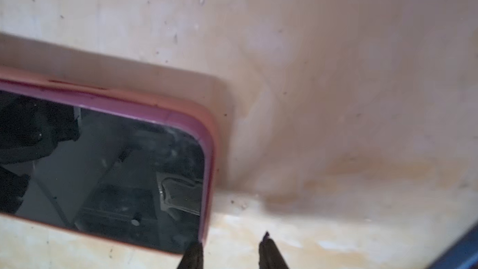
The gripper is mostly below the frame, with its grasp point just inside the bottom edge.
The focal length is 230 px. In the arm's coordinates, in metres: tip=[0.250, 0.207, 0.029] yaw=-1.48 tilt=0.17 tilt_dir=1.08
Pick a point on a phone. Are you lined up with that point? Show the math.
Phone: at (90, 160)
Going straight down, the gripper lands at: (234, 224)
Offset right in the picture ≈ -0.059 m
Offset up in the picture ≈ 0.035 m
Picture right, in the arm's axes = (cos(yaw), sin(yaw)) = (cos(-1.48), sin(-1.48)) = (0.091, -0.996)
Picture up, in the arm's axes = (-sin(yaw), cos(yaw)) = (0.996, 0.091)
Move = offset right * picture right + offset up * picture up = -0.059 * (0.091, -0.996) + 0.035 * (0.996, 0.091) = (0.029, 0.062) m
Target = tip + move = (0.250, 0.207) + (0.029, 0.062) = (0.279, 0.269) m
Distance to move = sqrt(0.029^2 + 0.062^2) = 0.068 m
Lined up (within 0.02 m)? 0.068 >= 0.02, so no
